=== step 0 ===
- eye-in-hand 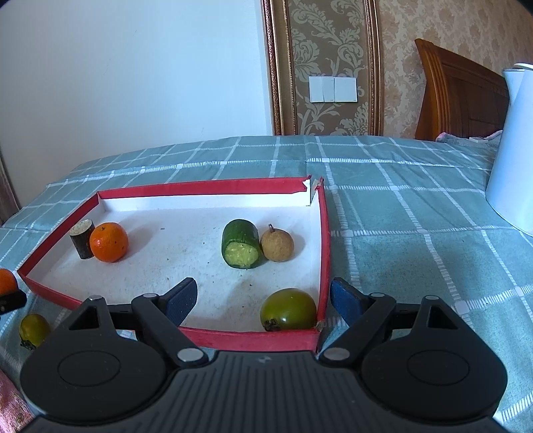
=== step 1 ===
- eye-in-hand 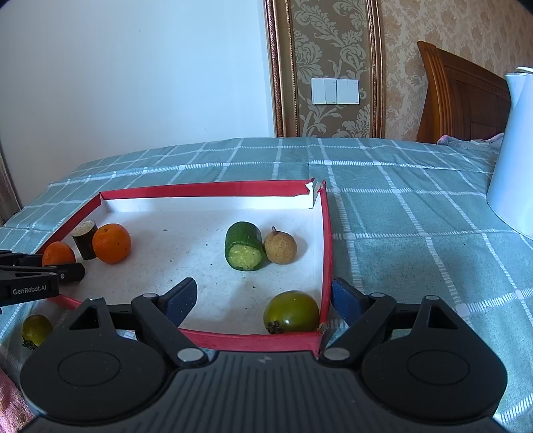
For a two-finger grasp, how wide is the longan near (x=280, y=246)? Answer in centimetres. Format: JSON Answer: {"answer_cm": 3.0}
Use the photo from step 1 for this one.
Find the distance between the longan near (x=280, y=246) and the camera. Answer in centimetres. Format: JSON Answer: {"answer_cm": 20.5}
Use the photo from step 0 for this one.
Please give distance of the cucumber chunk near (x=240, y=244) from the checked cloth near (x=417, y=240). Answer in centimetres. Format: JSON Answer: {"answer_cm": 17.7}
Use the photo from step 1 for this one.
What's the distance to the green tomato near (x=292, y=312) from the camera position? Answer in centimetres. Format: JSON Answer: {"answer_cm": 13.9}
